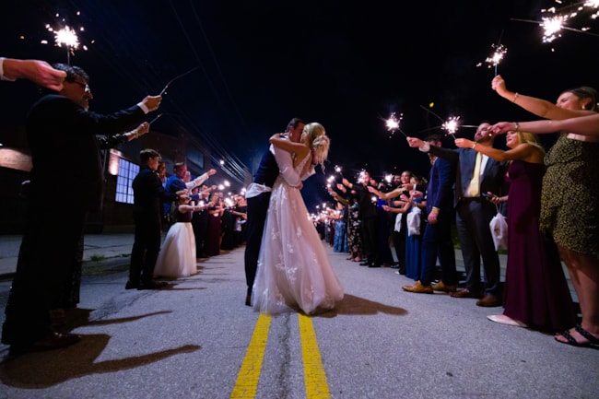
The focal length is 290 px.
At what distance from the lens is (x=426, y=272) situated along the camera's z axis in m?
4.61

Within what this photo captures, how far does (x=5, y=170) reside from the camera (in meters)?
14.7

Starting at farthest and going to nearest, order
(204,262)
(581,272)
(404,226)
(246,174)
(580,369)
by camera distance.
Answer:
1. (246,174)
2. (204,262)
3. (404,226)
4. (581,272)
5. (580,369)

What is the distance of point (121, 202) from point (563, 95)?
24948mm

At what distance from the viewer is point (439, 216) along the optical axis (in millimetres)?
4797

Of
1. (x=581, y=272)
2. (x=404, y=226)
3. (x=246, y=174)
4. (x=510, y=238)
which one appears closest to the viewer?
(x=581, y=272)

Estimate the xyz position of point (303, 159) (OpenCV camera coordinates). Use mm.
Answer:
(52, -500, 3691)

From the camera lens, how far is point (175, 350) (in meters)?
2.24

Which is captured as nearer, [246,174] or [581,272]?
[581,272]

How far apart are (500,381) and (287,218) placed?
2.44 metres

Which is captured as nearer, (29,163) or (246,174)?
(29,163)

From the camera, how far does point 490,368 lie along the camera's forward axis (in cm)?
200

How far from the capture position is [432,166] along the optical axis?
5.15 metres

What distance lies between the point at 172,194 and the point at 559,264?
531 centimetres

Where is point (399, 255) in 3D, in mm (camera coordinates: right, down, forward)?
(2352, 1322, 6883)

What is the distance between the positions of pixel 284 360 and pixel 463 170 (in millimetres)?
3738

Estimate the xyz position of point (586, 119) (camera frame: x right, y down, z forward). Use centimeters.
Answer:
(226, -63, 230)

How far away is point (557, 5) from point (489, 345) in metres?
6.04

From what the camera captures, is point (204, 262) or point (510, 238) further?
point (204, 262)

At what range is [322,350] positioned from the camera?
2234 millimetres

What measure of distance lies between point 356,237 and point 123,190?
1992cm

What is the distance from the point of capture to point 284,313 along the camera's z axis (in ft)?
10.7

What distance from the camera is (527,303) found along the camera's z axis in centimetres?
297
